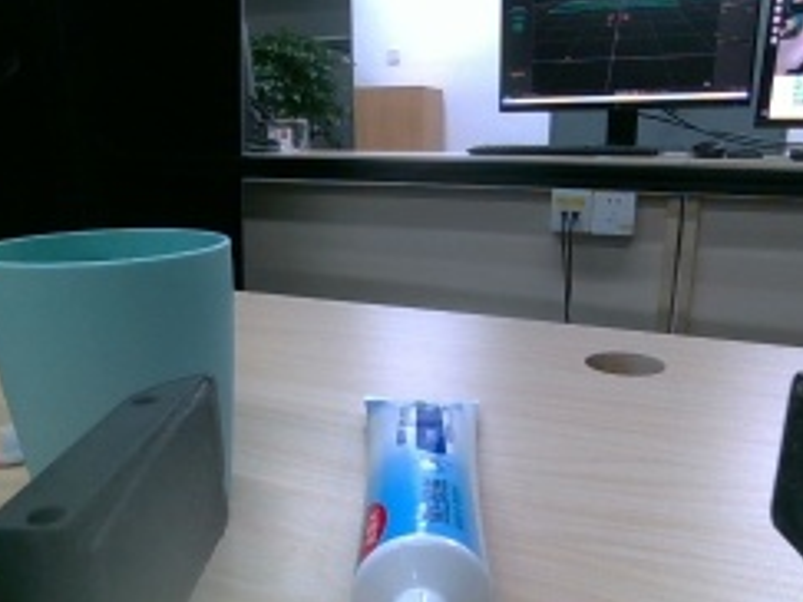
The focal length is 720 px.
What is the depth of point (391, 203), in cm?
159.2
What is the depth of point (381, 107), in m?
2.16
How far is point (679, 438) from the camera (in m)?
0.34
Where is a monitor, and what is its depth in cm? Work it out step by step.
Location: (626, 41)
Edges: (500, 57), (755, 57)
Span in the image = 755 - 500 = 255 px
Actual span ≈ 58.5 cm
Depth = focal length · actual span / span in the image = 720 · 58.5 / 255 = 165.2 cm
